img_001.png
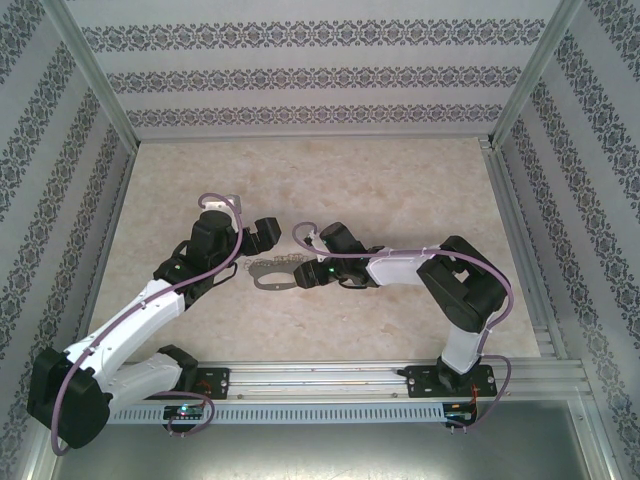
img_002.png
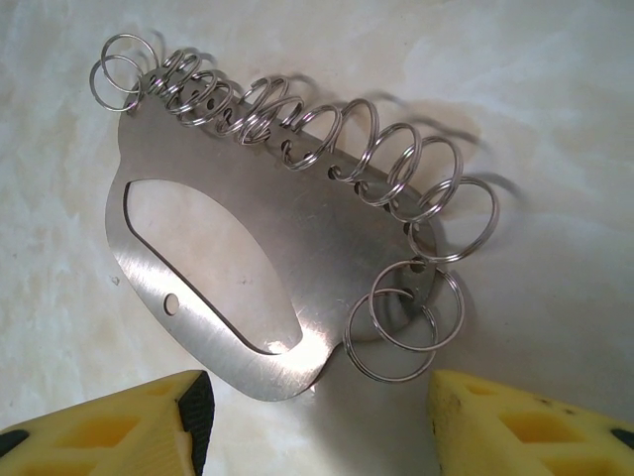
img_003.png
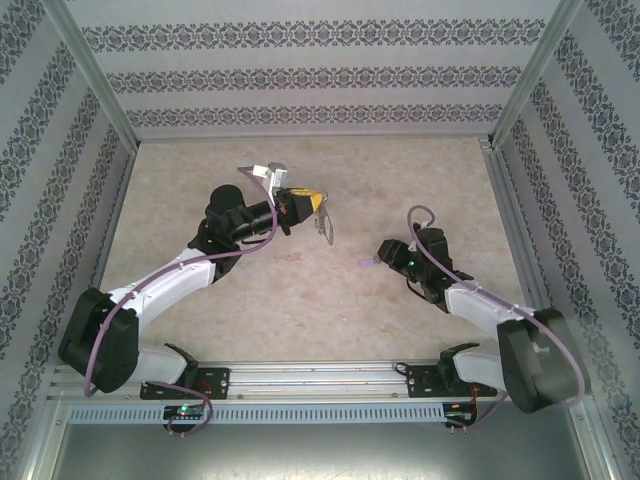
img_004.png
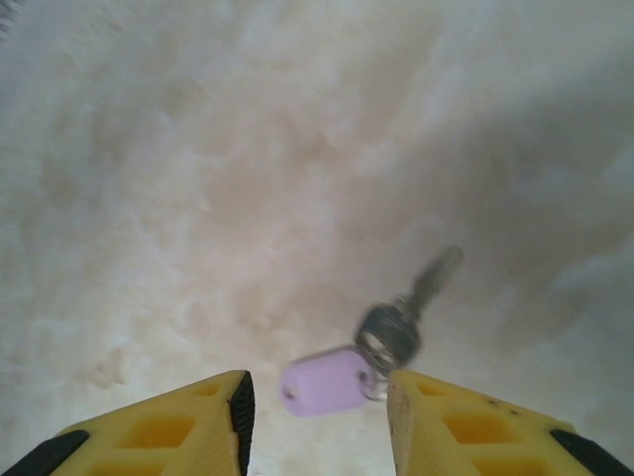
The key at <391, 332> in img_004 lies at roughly 0.144 meters from the camera.
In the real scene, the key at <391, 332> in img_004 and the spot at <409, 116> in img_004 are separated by 0.084 meters, point to point.
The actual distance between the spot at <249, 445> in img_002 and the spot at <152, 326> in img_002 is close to 0.059 meters.
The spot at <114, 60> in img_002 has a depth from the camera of 0.182 meters.
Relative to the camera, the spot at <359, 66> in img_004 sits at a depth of 0.173 meters.
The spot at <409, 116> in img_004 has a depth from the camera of 0.153 meters.
